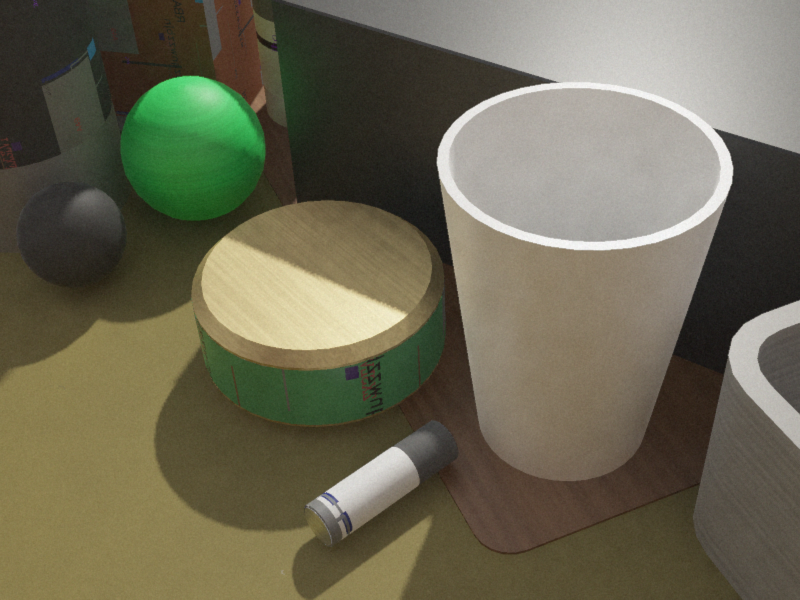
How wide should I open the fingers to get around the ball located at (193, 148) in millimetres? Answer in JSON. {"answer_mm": 55}
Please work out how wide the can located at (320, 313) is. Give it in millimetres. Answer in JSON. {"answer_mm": 81}
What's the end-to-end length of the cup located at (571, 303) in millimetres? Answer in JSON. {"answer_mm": 117}
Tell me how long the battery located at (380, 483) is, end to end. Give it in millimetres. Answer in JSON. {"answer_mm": 51}
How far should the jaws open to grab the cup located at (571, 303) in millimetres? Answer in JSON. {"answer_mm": 69}
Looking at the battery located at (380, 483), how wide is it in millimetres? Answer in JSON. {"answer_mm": 14}
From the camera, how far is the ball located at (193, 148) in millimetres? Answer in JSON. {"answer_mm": 412}
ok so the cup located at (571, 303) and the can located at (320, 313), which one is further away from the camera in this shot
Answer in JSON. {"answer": "can"}
